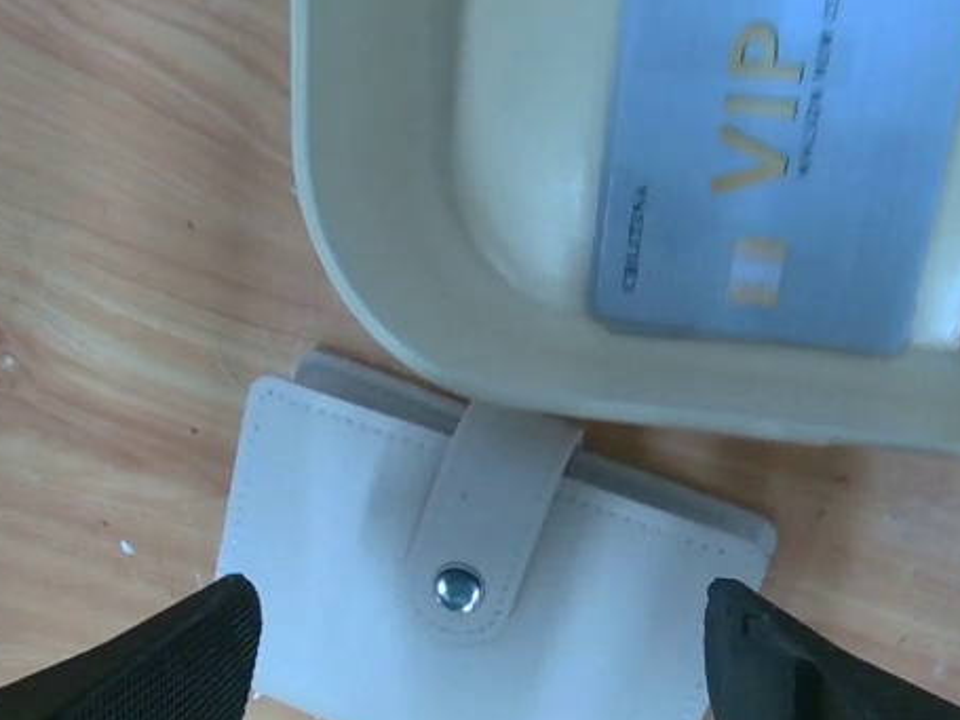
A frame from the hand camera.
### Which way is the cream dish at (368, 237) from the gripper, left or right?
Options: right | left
left

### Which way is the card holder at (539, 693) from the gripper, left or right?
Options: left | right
right

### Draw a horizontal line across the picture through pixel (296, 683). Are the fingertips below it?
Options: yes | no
no

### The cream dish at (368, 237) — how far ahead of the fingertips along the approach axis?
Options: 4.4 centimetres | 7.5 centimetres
4.4 centimetres

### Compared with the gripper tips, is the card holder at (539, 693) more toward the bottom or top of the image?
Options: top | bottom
bottom

